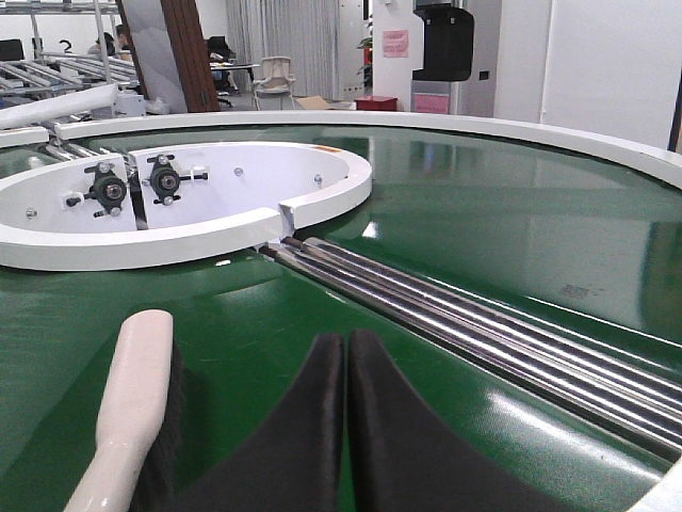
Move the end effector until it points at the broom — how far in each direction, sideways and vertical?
Left by 120 millimetres and down by 127 millimetres.
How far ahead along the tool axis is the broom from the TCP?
157 millimetres.
